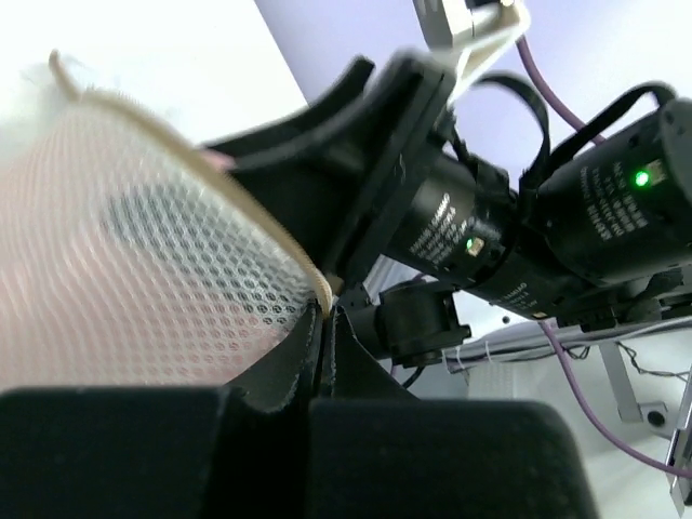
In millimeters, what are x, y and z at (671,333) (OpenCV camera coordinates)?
(513, 111, 654)

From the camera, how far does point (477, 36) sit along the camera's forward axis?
163 millimetres

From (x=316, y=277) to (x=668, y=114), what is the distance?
5.02 inches

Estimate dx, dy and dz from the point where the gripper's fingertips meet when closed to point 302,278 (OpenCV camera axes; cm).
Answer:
(-0.9, -1.2, 0.0)

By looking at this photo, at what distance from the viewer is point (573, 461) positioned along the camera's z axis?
30mm

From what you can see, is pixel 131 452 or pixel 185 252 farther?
pixel 185 252

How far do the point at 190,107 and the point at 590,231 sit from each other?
38.8 centimetres

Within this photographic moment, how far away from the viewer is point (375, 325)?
45.5 cm

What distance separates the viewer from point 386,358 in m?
0.474

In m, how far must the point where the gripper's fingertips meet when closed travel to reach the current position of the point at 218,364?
0.046

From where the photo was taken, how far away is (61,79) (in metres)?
0.312

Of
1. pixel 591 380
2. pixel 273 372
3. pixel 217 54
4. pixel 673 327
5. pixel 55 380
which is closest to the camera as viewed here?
pixel 273 372

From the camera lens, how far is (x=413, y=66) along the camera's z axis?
12.5 cm

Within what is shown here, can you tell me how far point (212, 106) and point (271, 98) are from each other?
125 millimetres

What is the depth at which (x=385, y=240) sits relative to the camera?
156mm

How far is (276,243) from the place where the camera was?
14.8 cm

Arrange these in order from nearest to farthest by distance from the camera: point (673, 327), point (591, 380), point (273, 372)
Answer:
point (273, 372) < point (673, 327) < point (591, 380)

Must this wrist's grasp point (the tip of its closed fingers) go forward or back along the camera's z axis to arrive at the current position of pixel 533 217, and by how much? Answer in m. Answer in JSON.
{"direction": "forward", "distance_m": 0.032}

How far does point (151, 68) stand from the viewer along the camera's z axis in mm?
392

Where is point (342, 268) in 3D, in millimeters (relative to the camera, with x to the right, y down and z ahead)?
(-1, 2, 159)

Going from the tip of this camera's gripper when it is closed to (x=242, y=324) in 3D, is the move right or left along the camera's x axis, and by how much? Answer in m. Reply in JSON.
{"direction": "left", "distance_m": 0.031}

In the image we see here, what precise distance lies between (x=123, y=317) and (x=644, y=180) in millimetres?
185

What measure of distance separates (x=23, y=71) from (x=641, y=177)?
0.371m

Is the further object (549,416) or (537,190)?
(537,190)

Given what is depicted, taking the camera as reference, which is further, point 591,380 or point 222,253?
point 591,380

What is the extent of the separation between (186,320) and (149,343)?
1.7 centimetres

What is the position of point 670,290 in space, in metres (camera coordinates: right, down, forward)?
(0.173, 0.015, 0.221)
